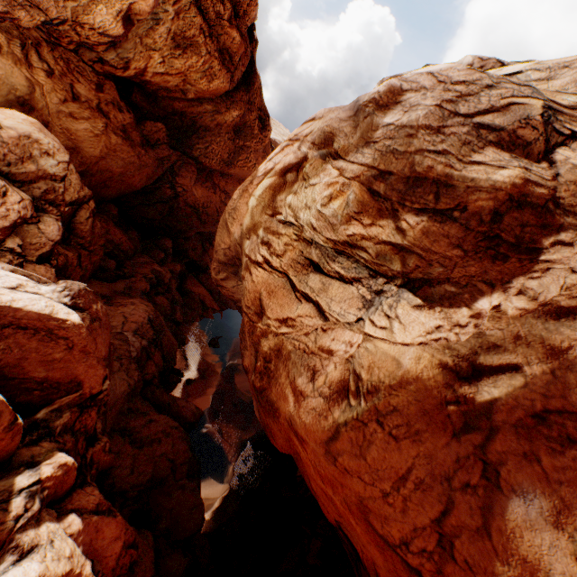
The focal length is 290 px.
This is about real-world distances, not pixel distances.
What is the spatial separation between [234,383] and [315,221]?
2497 centimetres

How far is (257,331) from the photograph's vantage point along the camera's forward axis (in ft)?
43.0

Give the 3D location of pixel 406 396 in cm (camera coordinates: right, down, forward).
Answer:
(362, 331, 888)

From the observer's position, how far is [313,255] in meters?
12.8

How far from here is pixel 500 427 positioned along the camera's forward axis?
830 centimetres

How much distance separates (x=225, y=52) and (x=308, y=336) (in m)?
24.1

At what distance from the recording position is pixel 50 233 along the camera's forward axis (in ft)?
62.2

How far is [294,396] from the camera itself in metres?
10.9

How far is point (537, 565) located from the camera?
7262 mm

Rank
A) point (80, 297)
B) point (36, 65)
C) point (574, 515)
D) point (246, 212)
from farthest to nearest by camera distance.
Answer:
1. point (36, 65)
2. point (246, 212)
3. point (80, 297)
4. point (574, 515)

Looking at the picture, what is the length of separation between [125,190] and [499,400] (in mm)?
35044

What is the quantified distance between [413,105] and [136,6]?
1751 centimetres

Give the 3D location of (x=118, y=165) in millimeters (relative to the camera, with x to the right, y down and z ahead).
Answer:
(-16006, -11591, 27172)

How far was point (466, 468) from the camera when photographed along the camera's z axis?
838 cm

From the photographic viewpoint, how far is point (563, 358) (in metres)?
7.92

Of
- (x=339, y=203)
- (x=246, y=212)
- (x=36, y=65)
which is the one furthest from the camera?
(x=36, y=65)

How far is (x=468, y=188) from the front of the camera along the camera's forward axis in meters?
10.5

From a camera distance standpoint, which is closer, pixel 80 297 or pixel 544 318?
pixel 544 318

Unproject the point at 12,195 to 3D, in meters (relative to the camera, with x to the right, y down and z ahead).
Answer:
(-14.82, -5.00, 15.47)

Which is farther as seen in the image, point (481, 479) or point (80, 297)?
point (80, 297)

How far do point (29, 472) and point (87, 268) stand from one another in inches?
831

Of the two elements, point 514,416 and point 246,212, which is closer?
point 514,416

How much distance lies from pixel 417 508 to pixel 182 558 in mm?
13708
